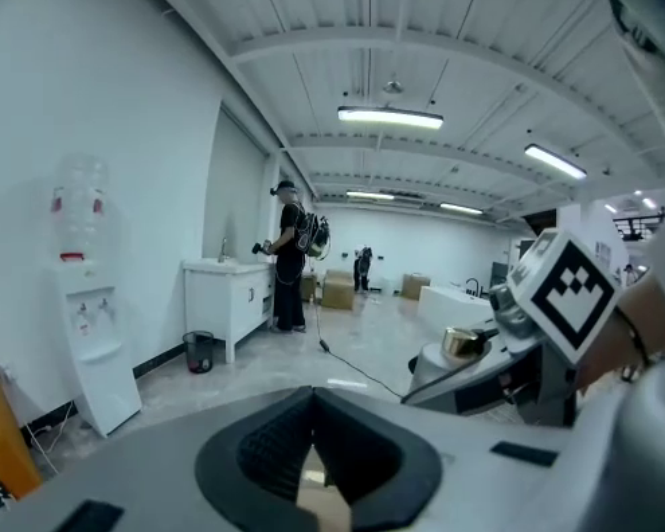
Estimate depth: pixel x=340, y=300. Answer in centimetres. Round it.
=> 396
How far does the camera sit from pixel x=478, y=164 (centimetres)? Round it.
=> 310
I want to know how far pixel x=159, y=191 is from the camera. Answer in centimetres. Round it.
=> 117
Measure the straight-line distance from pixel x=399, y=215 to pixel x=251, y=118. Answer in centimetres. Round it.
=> 407
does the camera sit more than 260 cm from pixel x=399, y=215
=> Yes.
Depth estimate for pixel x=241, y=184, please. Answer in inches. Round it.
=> 104
